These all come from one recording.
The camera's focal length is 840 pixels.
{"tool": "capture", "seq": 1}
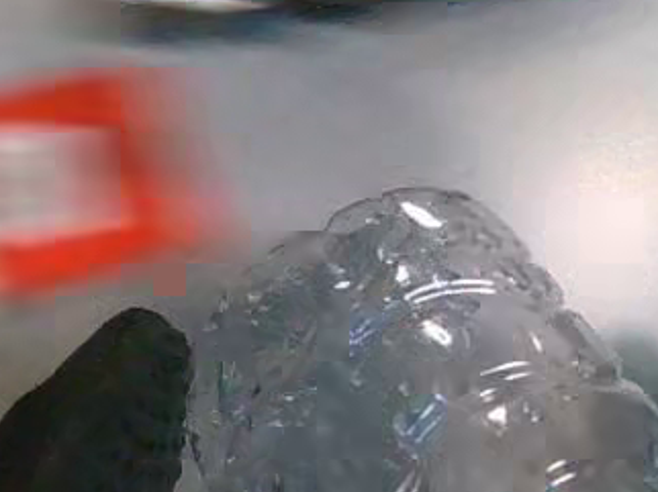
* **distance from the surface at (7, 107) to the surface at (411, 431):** 11 cm
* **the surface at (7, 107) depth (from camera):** 17 cm
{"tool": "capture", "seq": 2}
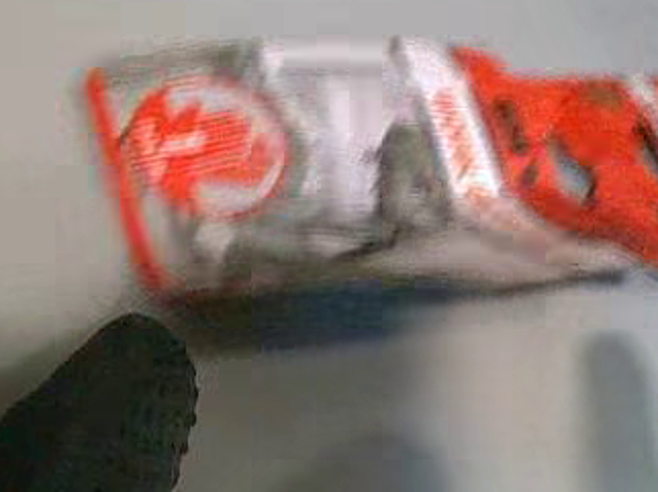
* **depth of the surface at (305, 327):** 13 cm
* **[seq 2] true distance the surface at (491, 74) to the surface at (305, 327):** 7 cm
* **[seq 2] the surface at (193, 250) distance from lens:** 13 cm
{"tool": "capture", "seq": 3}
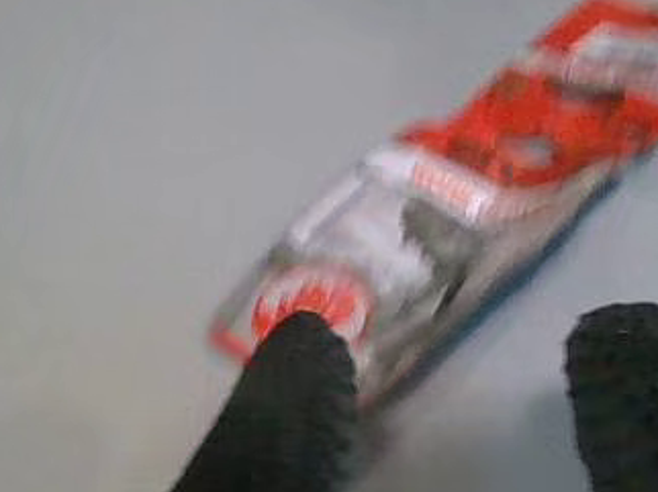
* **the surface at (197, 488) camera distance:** 7 cm
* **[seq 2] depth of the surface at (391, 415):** 13 cm
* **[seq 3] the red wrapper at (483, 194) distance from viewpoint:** 20 cm
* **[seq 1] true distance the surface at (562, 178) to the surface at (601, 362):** 6 cm
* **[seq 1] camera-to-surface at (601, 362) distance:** 11 cm
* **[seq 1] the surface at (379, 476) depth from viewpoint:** 9 cm
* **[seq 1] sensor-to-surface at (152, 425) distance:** 9 cm
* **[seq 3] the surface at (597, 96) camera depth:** 22 cm
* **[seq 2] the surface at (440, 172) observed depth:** 15 cm
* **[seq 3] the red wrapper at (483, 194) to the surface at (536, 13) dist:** 10 cm
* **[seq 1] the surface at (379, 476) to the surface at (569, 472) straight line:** 2 cm
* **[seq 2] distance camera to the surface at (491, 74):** 17 cm
